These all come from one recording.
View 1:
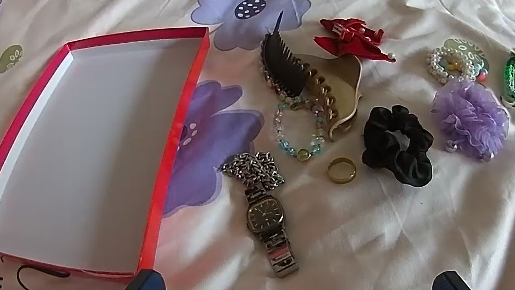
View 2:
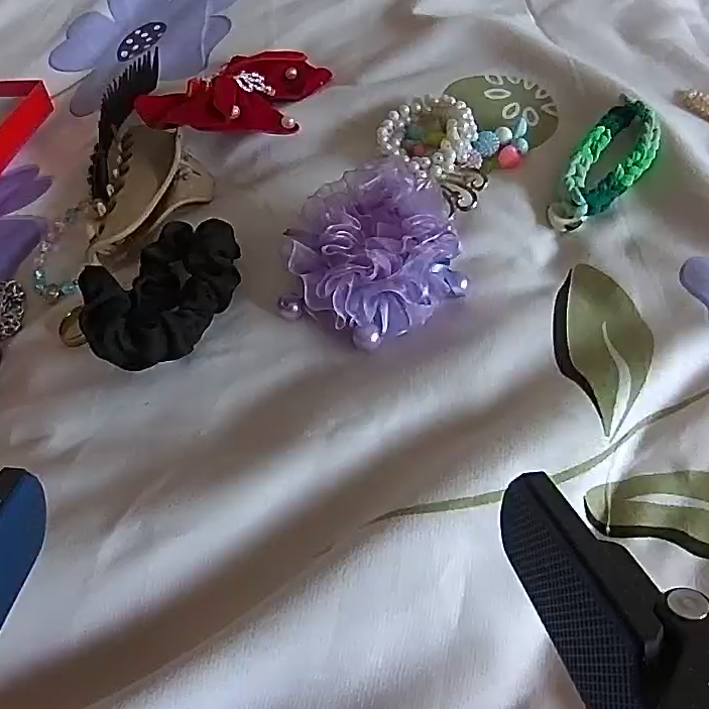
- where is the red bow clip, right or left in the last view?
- left
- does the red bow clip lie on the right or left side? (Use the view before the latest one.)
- right
